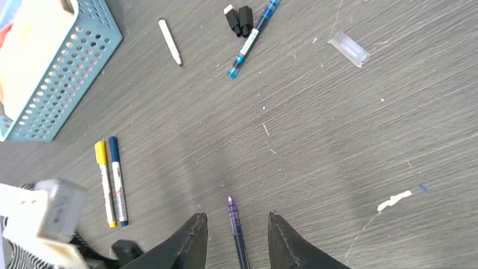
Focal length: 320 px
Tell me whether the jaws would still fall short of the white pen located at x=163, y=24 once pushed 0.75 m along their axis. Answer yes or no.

No

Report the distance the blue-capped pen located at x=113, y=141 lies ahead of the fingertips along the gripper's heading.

About 28.7 cm

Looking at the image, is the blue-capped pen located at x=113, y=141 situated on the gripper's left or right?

Left

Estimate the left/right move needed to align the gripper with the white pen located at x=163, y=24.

Left: 10.6 cm

